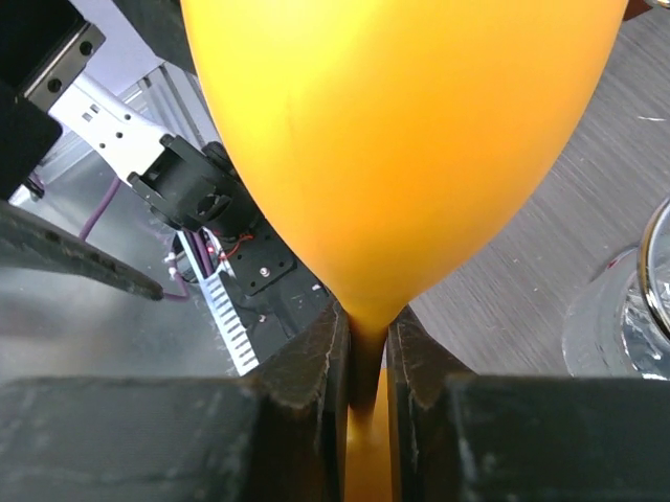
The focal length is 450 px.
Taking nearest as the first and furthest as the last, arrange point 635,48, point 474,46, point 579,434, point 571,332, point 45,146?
point 579,434, point 474,46, point 45,146, point 571,332, point 635,48

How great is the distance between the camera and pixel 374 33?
6.6 cm

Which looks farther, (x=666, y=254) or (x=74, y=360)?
(x=74, y=360)

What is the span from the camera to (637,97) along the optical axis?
0.442 meters

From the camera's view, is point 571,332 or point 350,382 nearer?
point 350,382

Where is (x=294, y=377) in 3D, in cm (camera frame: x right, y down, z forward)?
(-0.7, 2.2, 8.1)

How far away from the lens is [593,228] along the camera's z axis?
0.420 meters

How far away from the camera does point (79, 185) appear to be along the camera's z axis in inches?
27.15

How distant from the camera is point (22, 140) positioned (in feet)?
0.599

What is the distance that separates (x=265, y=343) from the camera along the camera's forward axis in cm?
50.5

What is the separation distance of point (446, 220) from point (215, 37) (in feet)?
0.172

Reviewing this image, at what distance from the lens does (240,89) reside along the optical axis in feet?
0.269

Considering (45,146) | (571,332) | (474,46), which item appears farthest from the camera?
(571,332)

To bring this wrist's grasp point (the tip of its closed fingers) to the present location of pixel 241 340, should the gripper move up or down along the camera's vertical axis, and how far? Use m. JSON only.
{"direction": "down", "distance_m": 0.083}

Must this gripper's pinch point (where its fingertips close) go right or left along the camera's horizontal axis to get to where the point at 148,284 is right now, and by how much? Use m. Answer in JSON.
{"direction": "left", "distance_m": 0.077}

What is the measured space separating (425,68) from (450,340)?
401 mm

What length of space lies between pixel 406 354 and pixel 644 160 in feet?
1.491

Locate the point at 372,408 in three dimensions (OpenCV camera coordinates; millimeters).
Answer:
(10, 41, 117)

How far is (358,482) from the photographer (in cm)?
10.9

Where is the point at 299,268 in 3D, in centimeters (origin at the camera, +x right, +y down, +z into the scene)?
(-3.8, 2.0, 52.1)

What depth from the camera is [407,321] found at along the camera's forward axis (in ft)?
0.374

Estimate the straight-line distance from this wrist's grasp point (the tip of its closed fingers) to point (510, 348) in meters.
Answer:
0.317

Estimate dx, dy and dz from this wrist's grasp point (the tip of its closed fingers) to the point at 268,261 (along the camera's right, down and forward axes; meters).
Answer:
(-0.086, -0.005, 0.380)

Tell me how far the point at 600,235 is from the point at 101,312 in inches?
23.21

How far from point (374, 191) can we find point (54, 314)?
0.670 metres

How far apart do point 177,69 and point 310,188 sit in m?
0.701

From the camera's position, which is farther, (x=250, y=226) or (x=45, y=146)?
(x=250, y=226)
